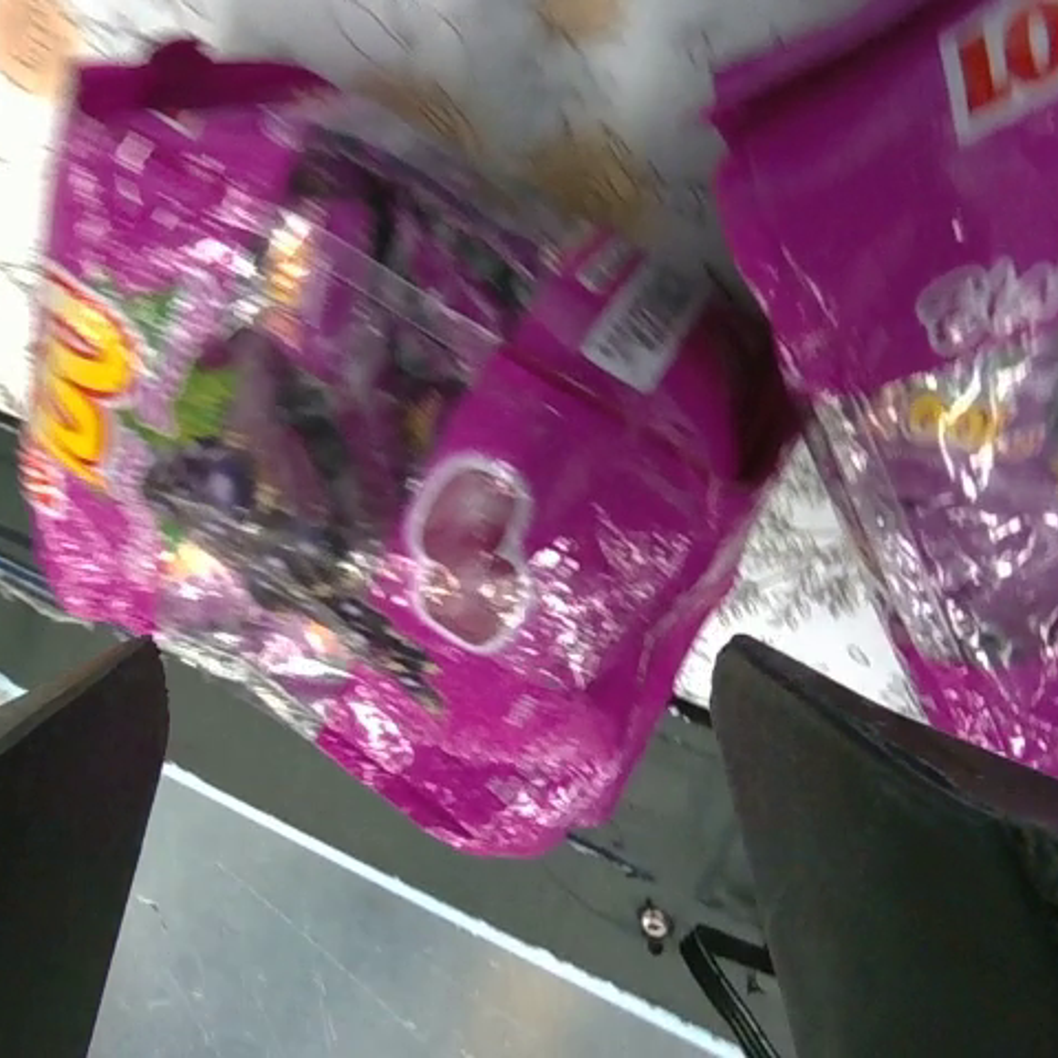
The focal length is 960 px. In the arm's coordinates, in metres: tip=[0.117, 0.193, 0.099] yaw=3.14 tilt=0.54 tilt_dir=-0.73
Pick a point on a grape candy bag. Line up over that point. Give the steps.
Grape candy bag: pixel (384, 450)
Where the gripper would land: (493, 583)
Gap right in the image ≈ -0.023 m
Gap up in the image ≈ 0.019 m
Image right, in the arm's axes = (cos(yaw), sin(yaw)) = (cos(3.14), sin(3.14)) = (-1.000, 0.002)
Image up, in the arm's axes = (-sin(yaw), cos(yaw)) = (-0.002, -1.000)
Move = gap right × image right + gap up × image up = -0.023 × (-1.000, 0.002) + 0.019 × (-0.002, -1.000) = (0.023, -0.019) m
New position = tip + move = (0.117, 0.193) + (0.023, -0.019) = (0.140, 0.174) m
Distance to move = √(0.023² + (-0.019)²) = 0.030 m
Lined up before moving (within 0.02 m)? 0.030 ≥ 0.02, so no
